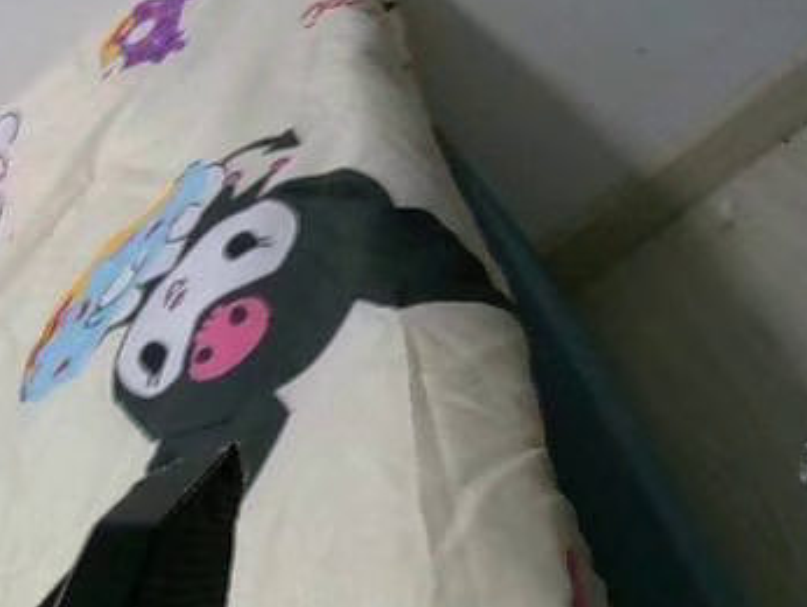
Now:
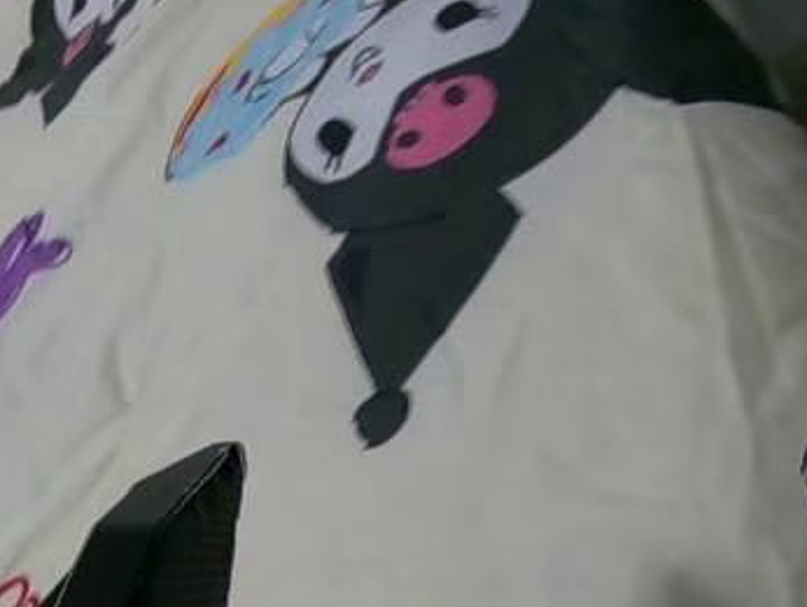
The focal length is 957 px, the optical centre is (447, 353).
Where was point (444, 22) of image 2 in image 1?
[231, 251]
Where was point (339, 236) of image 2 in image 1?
[156, 442]
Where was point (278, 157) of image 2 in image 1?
[109, 377]
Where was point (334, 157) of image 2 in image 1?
[154, 374]
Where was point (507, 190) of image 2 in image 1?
[279, 393]
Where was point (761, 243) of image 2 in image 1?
[452, 415]
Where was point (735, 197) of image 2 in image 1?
[436, 381]
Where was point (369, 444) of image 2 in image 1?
out of view
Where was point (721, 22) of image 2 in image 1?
[440, 234]
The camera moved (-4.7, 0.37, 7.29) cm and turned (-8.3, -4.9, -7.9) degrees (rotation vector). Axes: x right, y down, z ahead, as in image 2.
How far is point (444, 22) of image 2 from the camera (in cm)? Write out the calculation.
Same point in image 1: (231, 251)
Lens distortion: small
Without the rotation = (231, 251) rotated by (8.3, 4.9, 7.9) degrees = (336, 87)
Disparity in x = 336 - 444 = -108 px
Pixels from centre = 336 - 447 = -111 px
Depth = (focal length * move right - pixels from centre * move ahead) / disparity = (957 * (-4.7) - (-111) * 7.29) / (-108) = (-4497.9 - (-809.19)) / (-108) = -3688.71 / (-108) = 34.2 cm
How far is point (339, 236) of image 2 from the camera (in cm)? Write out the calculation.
Same point in image 1: (156, 442)
Lens distortion: small
Without the rotation = (156, 442) rotated by (8.3, 4.9, 7.9) degrees = (244, 269)
Disparity in x = 244 - 339 = -95 px
Pixels from centre = 244 - 447 = -203 px
Depth = (focal length * move right - pixels from centre * move ahead) / disparity = (957 * (-4.7) - (-203) * 7.29) / (-95) = (-4497.9 - (-1479.87)) / (-95) = -3018.03 / (-95) = 31.8 cm
